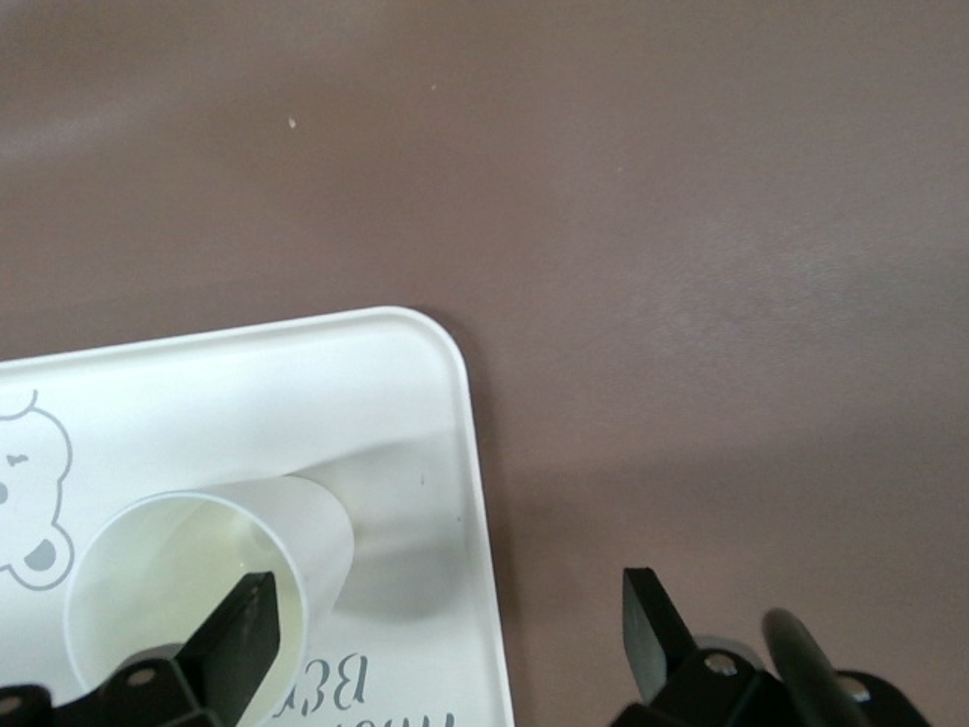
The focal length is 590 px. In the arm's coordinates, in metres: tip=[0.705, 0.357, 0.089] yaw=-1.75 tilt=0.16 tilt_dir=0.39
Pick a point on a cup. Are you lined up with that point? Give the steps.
Cup: pixel (167, 559)
Going straight down, the gripper lands at: (477, 511)
Gap right in the picture ≈ -0.114 m
Gap up in the picture ≈ -0.010 m
Picture right, in the arm's axes = (cos(yaw), sin(yaw)) = (cos(-1.75), sin(-1.75)) = (-0.178, -0.984)
Picture up, in the arm's axes = (-sin(yaw), cos(yaw)) = (0.984, -0.178)
Move = gap right * picture right + gap up * picture up = -0.114 * (-0.178, -0.984) + (-0.010) * (0.984, -0.178) = (0.010, 0.114) m
New position = tip + move = (0.705, 0.357) + (0.010, 0.114) = (0.715, 0.471) m
Length of the move = sqrt(0.010^2 + 0.114^2) = 0.114 m
Lined up (within 0.02 m)? 0.114 >= 0.02, so no
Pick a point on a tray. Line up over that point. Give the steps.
Tray: pixel (344, 400)
Going straight down, the gripper lands at: (477, 511)
Gap right in the picture ≈ -0.058 m
Gap up in the picture ≈ 0.047 m
Picture right, in the arm's axes = (cos(yaw), sin(yaw)) = (cos(-1.75), sin(-1.75)) = (-0.178, -0.984)
Picture up, in the arm's axes = (-sin(yaw), cos(yaw)) = (0.984, -0.178)
Move = gap right * picture right + gap up * picture up = -0.058 * (-0.178, -0.984) + 0.047 * (0.984, -0.178) = (0.057, 0.049) m
New position = tip + move = (0.705, 0.357) + (0.057, 0.049) = (0.762, 0.406) m
Length of the move = sqrt(0.057^2 + 0.049^2) = 0.075 m
Lined up before moving (within 0.02 m)? 0.075 >= 0.02, so no
